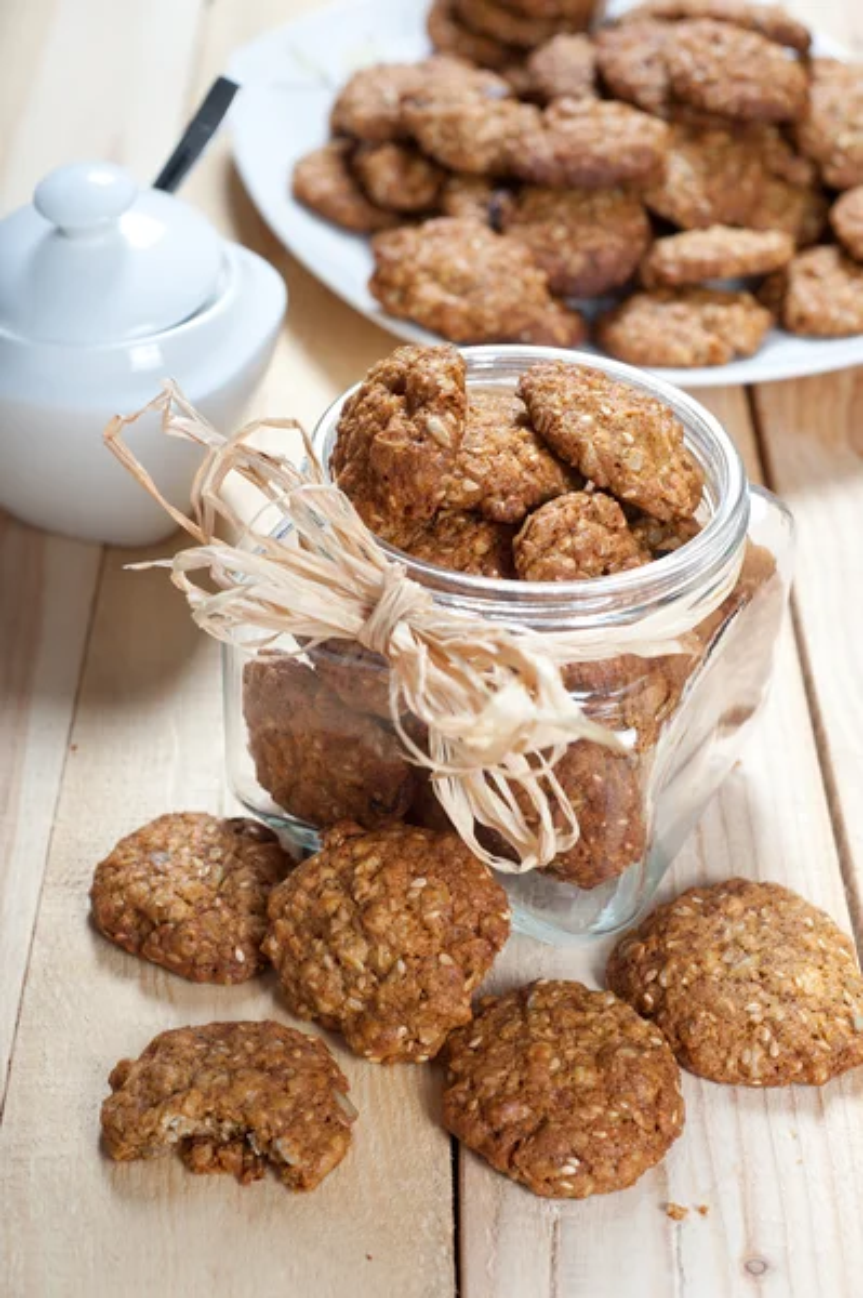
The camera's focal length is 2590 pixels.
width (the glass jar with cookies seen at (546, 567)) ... 117 millimetres.
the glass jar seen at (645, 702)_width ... 142 millimetres.
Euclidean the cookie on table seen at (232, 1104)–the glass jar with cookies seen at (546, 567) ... 142 millimetres.
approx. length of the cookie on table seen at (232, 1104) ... 56 millimetres.
